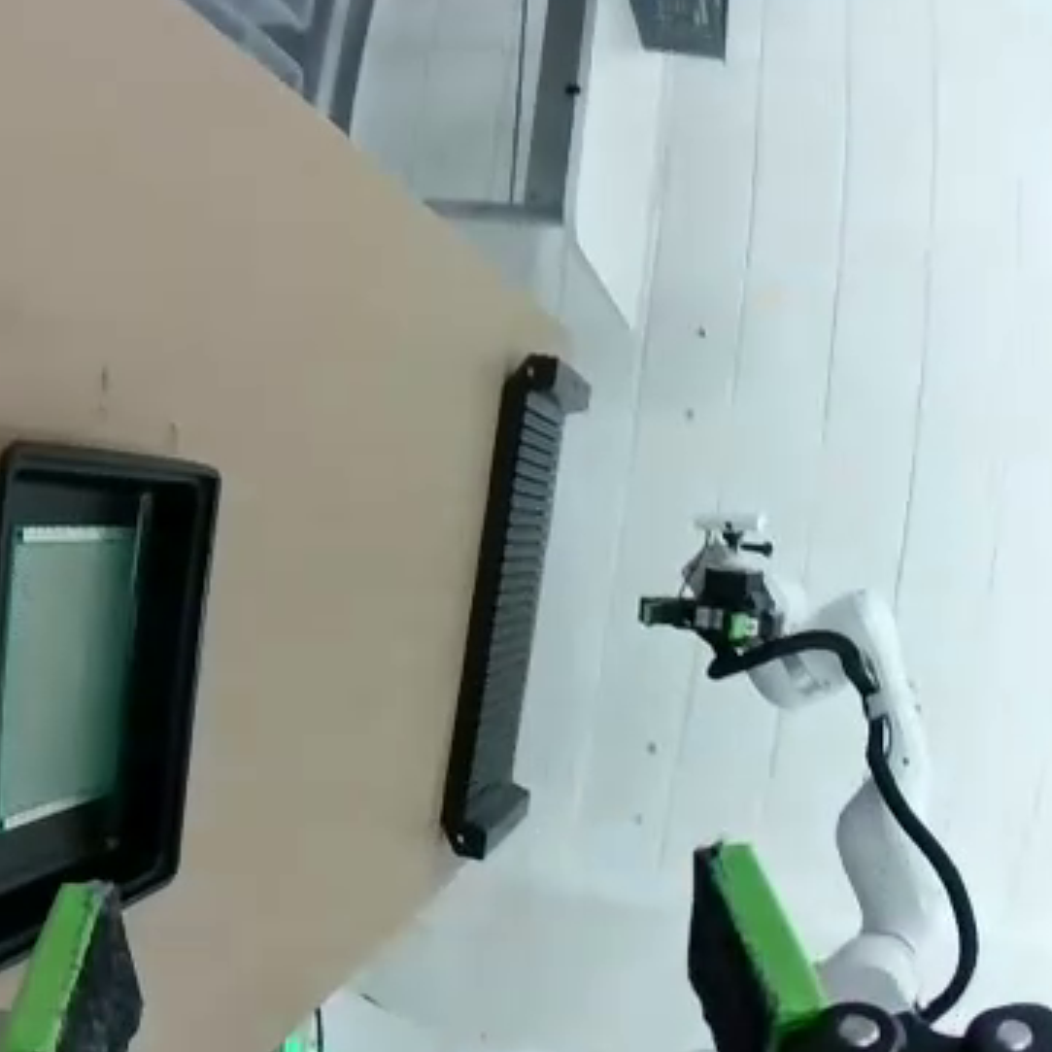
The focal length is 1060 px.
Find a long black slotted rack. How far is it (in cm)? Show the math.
Position in the image: (502, 607)
Edge pixels: (476, 859), (550, 357)
Size in the image = √((550 − 476)² + (859 − 357)²) = 507 px
Actual size ≈ 47.9 cm
Depth = focal length × actual size / size in the image = 1060 × 47.9 / 507 = 100.1 cm
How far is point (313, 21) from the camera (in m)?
2.040
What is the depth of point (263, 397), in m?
0.533
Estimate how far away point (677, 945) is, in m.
2.020
